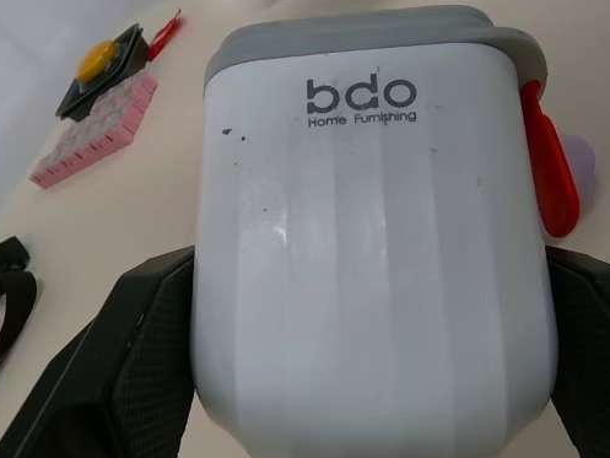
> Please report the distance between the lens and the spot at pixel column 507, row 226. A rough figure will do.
8 centimeters
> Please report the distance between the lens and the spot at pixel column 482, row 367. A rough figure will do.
7 centimeters
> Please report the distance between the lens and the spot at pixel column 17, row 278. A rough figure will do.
41 centimeters
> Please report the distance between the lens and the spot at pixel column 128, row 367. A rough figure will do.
6 centimeters
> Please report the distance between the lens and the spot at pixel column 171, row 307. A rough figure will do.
8 centimeters
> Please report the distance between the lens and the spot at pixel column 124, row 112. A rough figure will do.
49 centimeters
